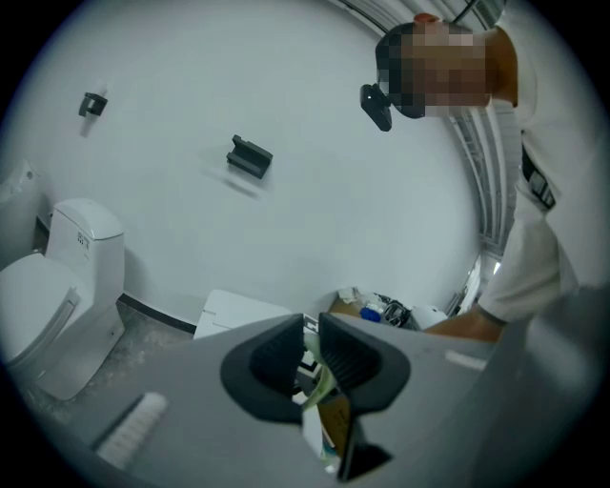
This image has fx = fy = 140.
Looking through the camera, the spot at pixel (248, 148) is about 472 millimetres away.
Weighing the spot at pixel (302, 288) against the spot at pixel (355, 161) for camera distance, the nearer is the spot at pixel (355, 161).
The estimated depth of the spot at pixel (218, 301) from the camera is 517 millimetres.
Between the spot at pixel (193, 257) and the spot at pixel (371, 213), the object deeper in the scene is the spot at pixel (371, 213).
The vector from the spot at pixel (193, 257) to the spot at pixel (371, 213) has a length of 993 millimetres.
